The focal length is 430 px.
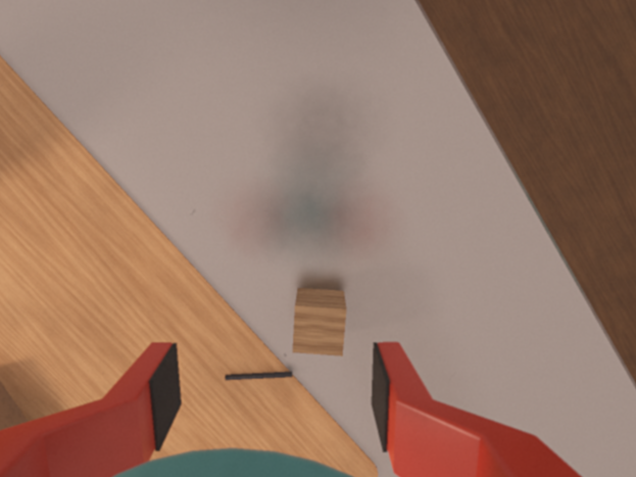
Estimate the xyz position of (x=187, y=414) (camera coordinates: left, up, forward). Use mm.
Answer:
(78, -105, 257)

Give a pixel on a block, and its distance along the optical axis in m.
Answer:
[320,322], 0.216 m

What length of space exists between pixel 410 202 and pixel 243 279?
0.324 feet

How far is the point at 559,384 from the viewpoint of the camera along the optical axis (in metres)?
0.251

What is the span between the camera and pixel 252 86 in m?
0.215

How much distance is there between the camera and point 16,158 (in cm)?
22.2

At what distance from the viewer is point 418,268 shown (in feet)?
0.774

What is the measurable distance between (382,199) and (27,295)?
0.206 meters

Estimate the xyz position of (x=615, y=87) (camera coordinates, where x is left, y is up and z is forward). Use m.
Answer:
(-0.729, 0.372, 1.105)

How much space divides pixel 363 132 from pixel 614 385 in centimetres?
19.9

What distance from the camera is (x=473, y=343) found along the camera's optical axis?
246mm

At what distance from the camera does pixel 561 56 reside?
1.089 m

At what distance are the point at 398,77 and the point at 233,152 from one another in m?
0.090

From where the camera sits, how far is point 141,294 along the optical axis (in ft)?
0.785

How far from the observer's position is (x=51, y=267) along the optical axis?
0.774 feet
